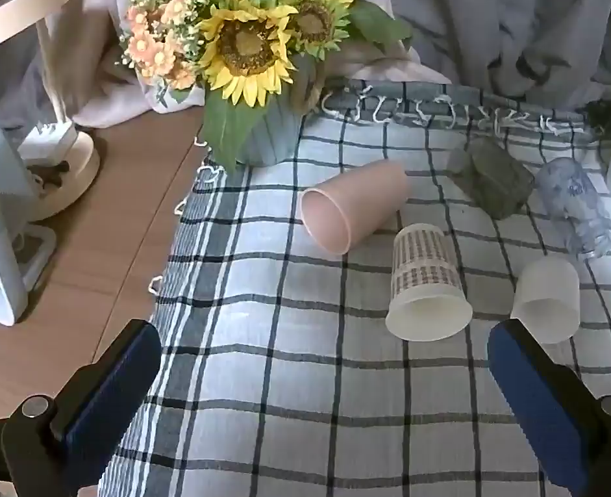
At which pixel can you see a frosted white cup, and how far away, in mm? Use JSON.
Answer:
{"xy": [546, 298], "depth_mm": 302}

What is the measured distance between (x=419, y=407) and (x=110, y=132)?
61.4cm

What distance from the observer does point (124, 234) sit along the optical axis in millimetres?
456

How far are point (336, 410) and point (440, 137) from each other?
0.410 meters

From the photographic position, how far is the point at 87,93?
1.962ft

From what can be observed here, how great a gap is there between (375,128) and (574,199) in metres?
0.303

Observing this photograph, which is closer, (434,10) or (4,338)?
(4,338)

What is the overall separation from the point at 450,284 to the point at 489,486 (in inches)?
7.11

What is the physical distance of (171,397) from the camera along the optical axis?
1.073 feet

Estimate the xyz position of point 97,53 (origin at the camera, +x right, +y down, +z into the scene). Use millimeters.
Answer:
(-369, -327, 565)

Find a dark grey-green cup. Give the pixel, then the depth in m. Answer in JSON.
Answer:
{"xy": [491, 173], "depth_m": 0.439}

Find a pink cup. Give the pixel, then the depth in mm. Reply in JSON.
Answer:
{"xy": [351, 199], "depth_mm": 383}

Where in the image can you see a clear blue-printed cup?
(576, 206)

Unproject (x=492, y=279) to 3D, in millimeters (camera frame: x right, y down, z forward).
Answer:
(198, 37, 393)

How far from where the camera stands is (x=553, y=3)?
399 millimetres

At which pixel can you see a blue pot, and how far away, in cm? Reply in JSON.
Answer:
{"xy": [273, 133], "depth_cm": 47.3}

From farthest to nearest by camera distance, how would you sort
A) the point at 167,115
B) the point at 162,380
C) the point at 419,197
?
the point at 167,115 → the point at 419,197 → the point at 162,380

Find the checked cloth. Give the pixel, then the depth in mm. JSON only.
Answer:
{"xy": [342, 418], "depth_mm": 315}

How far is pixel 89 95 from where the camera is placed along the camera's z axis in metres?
0.603

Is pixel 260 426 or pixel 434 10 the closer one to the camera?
pixel 260 426

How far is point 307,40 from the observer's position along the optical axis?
324mm

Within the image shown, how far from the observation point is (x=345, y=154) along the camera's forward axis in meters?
0.528

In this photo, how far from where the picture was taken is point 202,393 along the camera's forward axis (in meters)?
0.330
